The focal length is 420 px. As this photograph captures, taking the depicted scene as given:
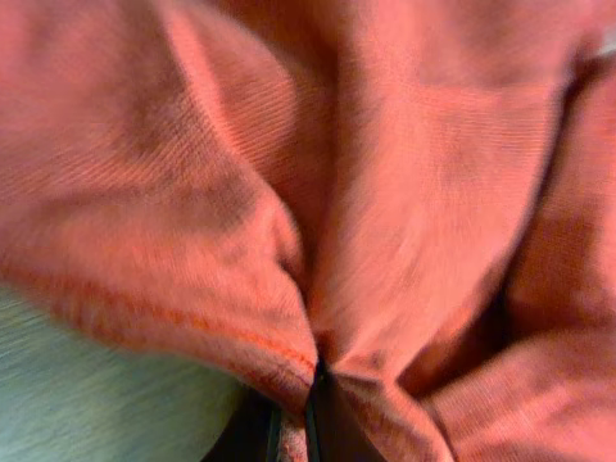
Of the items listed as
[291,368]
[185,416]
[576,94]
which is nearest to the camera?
[291,368]

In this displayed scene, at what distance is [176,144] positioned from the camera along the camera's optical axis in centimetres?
9.1

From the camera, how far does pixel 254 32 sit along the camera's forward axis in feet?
0.323

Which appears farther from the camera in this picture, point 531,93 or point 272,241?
point 531,93

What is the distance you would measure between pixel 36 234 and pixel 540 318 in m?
0.140

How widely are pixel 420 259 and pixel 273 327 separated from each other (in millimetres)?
44

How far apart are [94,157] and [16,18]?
3.0 cm

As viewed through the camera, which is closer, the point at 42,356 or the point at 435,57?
the point at 42,356

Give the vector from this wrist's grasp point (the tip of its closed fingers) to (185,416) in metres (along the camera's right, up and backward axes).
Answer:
(-0.029, -0.015, -0.013)

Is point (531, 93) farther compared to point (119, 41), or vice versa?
point (531, 93)

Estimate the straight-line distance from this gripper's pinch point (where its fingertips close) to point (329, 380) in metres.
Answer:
0.017

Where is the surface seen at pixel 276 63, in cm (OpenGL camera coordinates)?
(-0.8, 4.0, -9.9)

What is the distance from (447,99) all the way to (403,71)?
0.017 m

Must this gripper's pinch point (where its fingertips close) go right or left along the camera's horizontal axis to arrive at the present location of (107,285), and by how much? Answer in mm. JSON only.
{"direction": "left", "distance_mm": 38}

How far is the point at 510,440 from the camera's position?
0.385ft

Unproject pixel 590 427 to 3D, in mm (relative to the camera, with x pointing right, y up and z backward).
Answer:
(85, -59, -126)

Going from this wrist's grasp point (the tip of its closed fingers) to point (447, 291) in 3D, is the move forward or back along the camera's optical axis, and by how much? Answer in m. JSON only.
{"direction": "forward", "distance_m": 0.020}

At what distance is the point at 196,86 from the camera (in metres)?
0.091

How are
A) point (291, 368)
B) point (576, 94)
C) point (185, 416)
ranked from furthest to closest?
point (576, 94) > point (185, 416) > point (291, 368)

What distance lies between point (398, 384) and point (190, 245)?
0.068m

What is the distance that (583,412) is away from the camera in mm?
124

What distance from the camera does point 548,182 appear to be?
13.2 cm

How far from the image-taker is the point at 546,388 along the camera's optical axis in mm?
121

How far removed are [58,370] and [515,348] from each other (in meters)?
0.124

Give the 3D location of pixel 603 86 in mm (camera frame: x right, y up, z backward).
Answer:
(93, 46, -133)

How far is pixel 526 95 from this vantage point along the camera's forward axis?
0.415ft

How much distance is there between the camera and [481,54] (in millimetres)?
121
